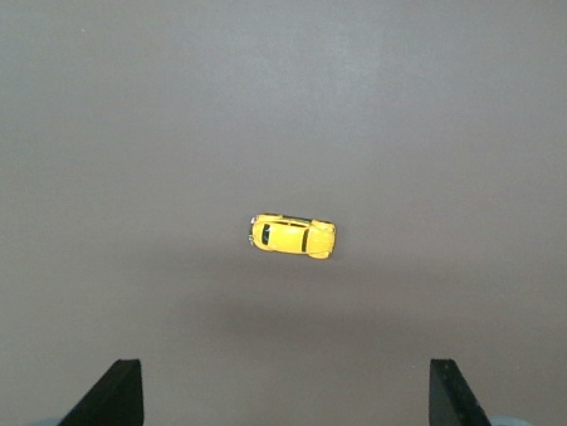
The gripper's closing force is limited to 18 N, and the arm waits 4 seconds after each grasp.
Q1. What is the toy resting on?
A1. a plain flat surface

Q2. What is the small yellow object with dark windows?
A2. It is a toy car.

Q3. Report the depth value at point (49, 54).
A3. 24.9 inches

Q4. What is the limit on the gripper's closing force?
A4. The closing force is limited to 18 N.

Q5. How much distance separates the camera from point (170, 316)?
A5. 26.5 inches

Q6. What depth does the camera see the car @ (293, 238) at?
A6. 24.0 inches

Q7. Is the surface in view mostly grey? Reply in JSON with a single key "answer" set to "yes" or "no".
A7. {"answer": "yes"}

